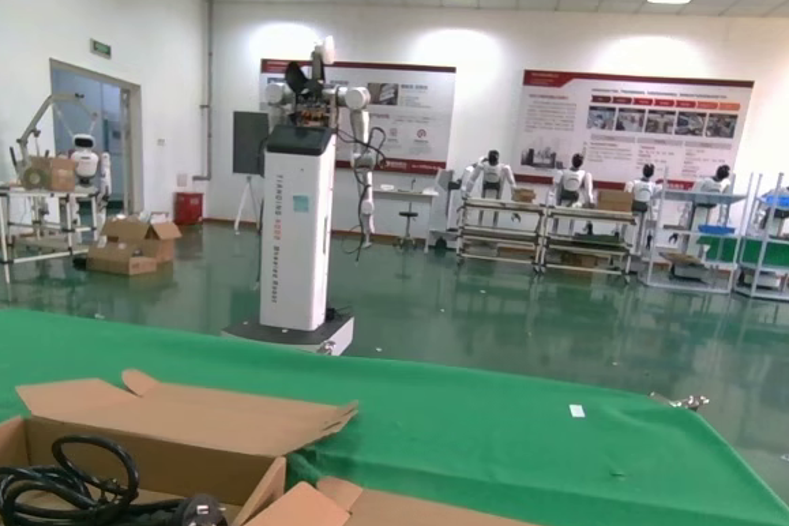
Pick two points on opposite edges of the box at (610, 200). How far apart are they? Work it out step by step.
True size ≈ 32.8 cm
Edge pixels: (598, 199), (631, 203)
Size in the image = √((631 - 598)² + (203 - 199)²) = 33 px
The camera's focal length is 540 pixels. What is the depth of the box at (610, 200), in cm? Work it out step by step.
Distance = focal length × true size / size in the image = 540 × 32.8 / 33 = 536.7 cm
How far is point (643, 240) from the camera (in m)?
5.62
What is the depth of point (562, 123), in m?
6.10
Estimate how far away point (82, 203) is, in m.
5.22
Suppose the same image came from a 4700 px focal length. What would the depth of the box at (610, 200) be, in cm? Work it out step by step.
Distance = focal length × true size / size in the image = 4700 × 32.8 / 33 = 4671.5 cm
